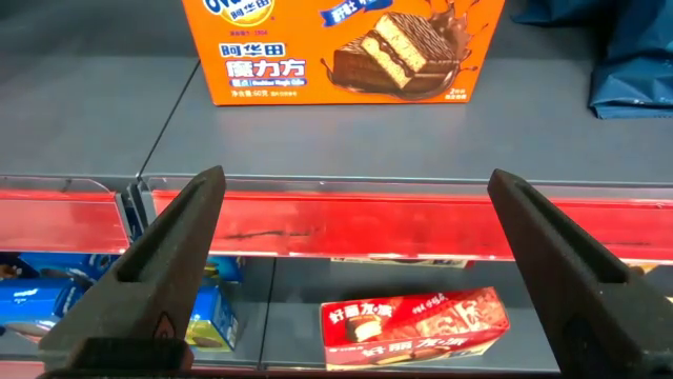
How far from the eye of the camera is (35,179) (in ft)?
0.637

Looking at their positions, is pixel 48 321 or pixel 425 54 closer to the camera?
pixel 425 54

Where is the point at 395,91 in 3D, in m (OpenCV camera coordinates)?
(0.040, -0.064, 0.227)

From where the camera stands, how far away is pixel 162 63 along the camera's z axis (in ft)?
0.874

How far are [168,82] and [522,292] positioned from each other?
59.0 centimetres

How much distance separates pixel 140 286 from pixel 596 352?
3.81 inches

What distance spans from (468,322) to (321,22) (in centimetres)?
40.3

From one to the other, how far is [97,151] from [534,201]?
0.760ft

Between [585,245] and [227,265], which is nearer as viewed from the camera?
[585,245]

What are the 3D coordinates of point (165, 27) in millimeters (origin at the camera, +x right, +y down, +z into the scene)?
(-149, -140, 299)

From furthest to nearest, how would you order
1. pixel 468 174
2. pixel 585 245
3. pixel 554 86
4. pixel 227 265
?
pixel 227 265
pixel 554 86
pixel 468 174
pixel 585 245

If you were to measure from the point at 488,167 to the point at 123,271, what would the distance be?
18.5 centimetres

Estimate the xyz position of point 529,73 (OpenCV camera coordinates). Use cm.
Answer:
(14.6, -8.7, 25.8)

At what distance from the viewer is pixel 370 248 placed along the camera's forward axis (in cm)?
20.5

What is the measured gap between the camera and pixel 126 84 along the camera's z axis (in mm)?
250

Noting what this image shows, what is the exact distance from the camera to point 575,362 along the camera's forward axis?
7.8cm

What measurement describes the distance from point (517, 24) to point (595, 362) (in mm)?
311

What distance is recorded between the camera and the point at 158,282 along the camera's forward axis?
0.074m

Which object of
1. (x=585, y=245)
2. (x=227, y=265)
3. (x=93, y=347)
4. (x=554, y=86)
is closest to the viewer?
(x=93, y=347)

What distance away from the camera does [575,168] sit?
0.198 metres

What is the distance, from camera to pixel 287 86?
22.3 centimetres

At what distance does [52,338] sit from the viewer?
62 millimetres
